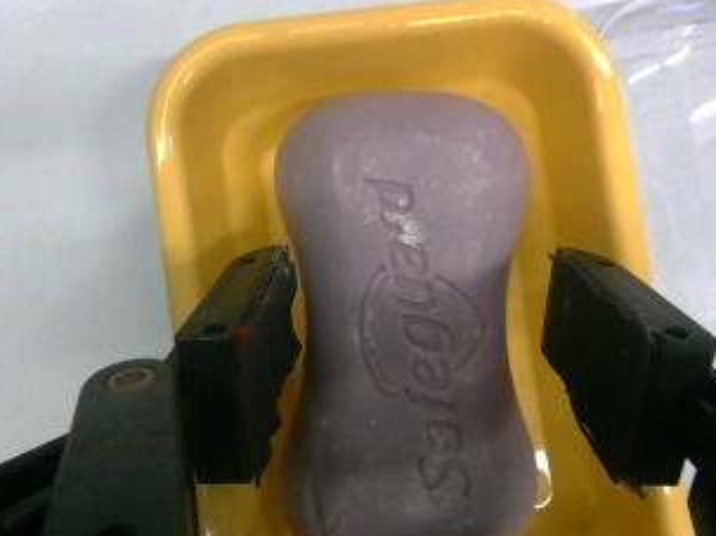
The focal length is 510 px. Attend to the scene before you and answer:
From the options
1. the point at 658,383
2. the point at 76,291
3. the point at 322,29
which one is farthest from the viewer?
the point at 76,291

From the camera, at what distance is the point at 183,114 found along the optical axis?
3.81 inches

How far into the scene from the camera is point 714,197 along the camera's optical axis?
0.131 metres

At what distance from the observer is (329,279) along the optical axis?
8.0 centimetres

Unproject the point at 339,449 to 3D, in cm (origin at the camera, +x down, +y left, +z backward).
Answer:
(2.8, 0.3, -7.9)

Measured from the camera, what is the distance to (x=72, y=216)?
0.427 feet

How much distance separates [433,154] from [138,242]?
0.085m

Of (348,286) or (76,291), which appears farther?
(76,291)

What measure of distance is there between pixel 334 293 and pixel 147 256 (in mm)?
70

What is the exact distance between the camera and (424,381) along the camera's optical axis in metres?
0.078

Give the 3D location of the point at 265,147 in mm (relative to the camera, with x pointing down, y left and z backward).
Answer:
(-28, 21, -119)

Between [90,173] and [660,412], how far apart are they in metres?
0.132

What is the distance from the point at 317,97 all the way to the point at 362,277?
54 millimetres

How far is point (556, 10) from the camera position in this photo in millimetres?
99

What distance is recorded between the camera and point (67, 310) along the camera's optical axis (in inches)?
5.08

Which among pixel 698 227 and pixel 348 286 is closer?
pixel 348 286

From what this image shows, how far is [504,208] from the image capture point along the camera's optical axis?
8.0 cm

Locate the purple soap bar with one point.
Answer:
[409,315]
